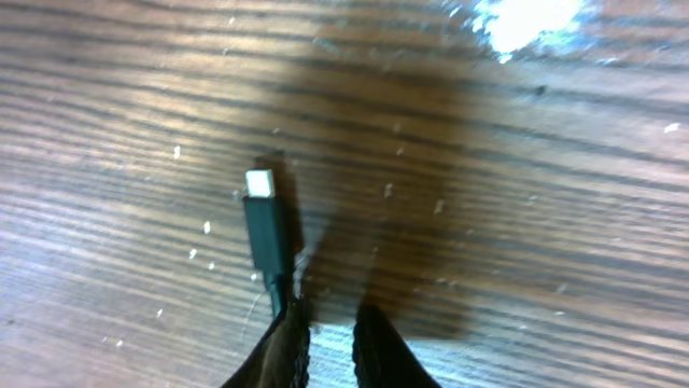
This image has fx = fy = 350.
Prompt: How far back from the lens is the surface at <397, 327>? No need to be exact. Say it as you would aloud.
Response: Ten centimetres.

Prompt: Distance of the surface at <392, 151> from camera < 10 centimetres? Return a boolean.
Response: True

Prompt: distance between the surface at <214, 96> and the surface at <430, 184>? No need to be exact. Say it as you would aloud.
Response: Six centimetres.

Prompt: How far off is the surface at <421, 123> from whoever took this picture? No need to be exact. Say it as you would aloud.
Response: Eight centimetres.

